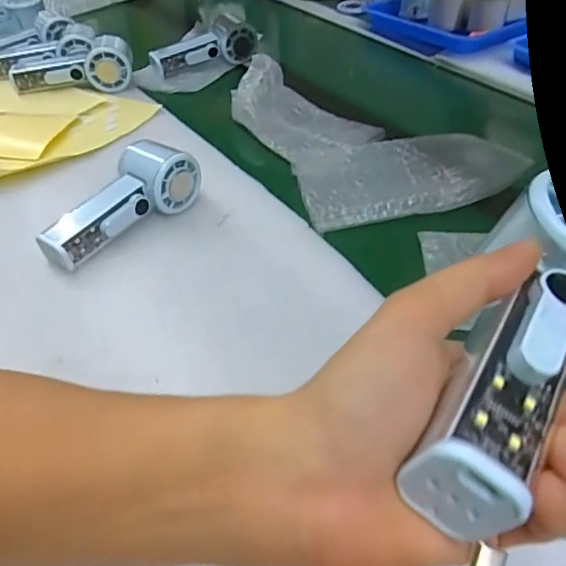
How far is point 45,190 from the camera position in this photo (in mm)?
530

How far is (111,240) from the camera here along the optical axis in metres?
0.486

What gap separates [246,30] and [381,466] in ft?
2.546

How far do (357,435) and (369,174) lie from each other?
17.23 inches

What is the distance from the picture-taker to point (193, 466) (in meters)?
0.182

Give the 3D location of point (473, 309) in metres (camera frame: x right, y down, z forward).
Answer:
(0.067, 0.009, 0.191)

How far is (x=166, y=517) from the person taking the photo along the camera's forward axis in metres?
0.183

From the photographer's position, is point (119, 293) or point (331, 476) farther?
point (119, 293)

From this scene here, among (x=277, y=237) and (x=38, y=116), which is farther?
(x=38, y=116)

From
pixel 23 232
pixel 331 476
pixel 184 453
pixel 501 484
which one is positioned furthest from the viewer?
pixel 23 232

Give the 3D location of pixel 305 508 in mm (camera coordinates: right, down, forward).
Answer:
(7, 68, 164)

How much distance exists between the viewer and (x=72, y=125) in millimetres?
665

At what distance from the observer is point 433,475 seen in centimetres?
15.5

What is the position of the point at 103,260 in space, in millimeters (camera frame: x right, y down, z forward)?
(-159, -20, 482)

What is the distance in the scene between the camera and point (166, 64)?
2.629 feet

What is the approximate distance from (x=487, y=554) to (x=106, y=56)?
746 mm

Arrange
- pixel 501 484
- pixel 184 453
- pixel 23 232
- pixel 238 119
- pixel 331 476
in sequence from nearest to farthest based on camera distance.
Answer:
pixel 501 484 < pixel 331 476 < pixel 184 453 < pixel 23 232 < pixel 238 119

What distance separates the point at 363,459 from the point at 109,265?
1.223 feet

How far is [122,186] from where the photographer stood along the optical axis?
0.496 m

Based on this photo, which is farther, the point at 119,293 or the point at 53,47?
the point at 53,47

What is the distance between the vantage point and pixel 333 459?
6.39 inches

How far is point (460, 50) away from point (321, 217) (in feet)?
1.662

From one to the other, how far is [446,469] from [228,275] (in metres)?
0.365
